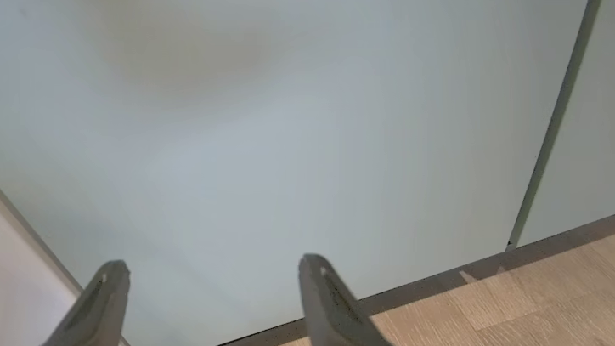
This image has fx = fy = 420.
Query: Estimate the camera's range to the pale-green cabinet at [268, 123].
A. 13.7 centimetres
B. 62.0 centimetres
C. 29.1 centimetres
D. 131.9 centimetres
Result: C
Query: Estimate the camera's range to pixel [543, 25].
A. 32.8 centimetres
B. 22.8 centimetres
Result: A
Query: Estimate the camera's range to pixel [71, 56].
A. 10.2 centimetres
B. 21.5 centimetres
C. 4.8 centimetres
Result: B
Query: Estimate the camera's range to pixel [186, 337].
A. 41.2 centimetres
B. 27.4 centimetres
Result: A
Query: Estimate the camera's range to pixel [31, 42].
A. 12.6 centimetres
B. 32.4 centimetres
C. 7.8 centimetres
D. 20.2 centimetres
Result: D
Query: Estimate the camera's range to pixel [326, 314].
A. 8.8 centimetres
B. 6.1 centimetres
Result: A
